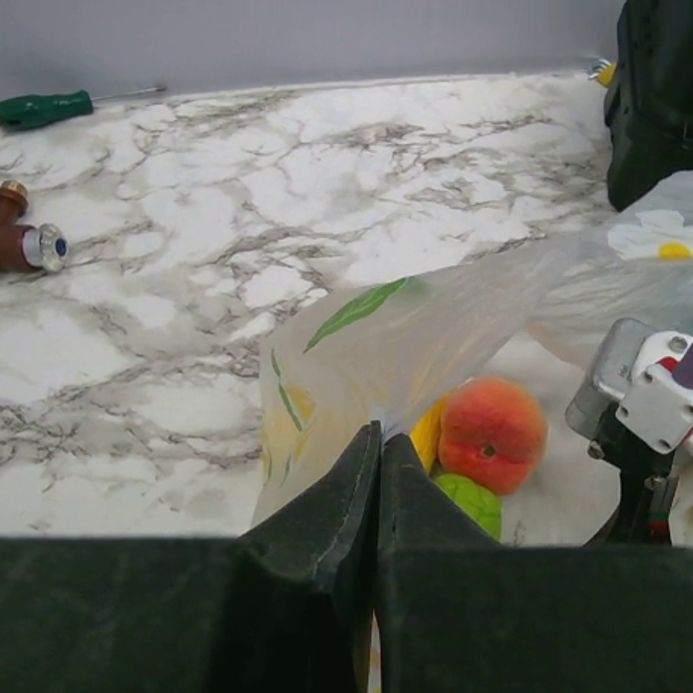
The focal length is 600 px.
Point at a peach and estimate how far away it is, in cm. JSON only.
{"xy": [493, 422], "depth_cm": 39.1}
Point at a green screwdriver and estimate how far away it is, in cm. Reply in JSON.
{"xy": [26, 111], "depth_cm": 55.9}
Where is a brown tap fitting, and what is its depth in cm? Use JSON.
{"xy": [5, 246], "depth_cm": 47.5}
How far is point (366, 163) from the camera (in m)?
0.588
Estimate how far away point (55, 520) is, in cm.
40.6
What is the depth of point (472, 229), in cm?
55.7
